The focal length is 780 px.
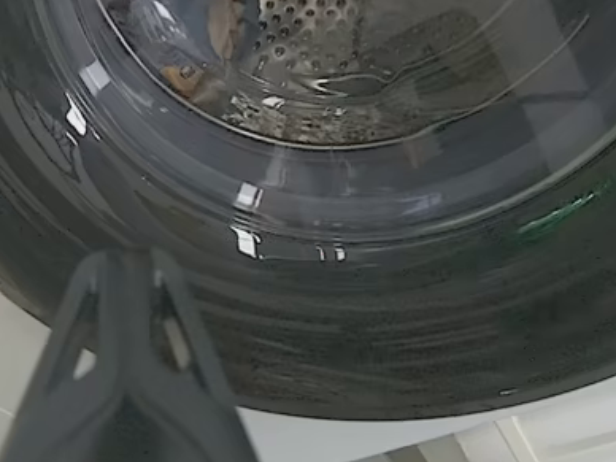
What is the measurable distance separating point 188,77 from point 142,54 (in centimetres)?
2.7

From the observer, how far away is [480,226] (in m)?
0.388

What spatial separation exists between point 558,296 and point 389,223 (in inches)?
3.22

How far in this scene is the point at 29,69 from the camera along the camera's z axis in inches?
13.51

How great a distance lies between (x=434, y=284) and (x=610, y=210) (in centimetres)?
8.4

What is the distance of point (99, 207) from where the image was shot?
0.376 meters

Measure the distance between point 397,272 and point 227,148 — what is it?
105 mm

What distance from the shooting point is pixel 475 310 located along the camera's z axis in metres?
0.398

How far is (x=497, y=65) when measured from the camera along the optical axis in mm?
376

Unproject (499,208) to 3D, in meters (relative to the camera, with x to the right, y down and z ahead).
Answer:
(0.087, -0.011, 0.387)

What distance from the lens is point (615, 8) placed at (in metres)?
0.349

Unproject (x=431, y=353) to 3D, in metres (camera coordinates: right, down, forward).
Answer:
(0.058, 0.060, 0.408)

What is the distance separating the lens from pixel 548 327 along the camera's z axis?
1.299ft

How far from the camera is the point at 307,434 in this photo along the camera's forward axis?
50.5 cm

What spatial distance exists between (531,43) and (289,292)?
164 mm

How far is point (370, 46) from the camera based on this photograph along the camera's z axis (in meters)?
0.378

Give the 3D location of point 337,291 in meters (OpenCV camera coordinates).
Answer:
(0.013, 0.030, 0.401)
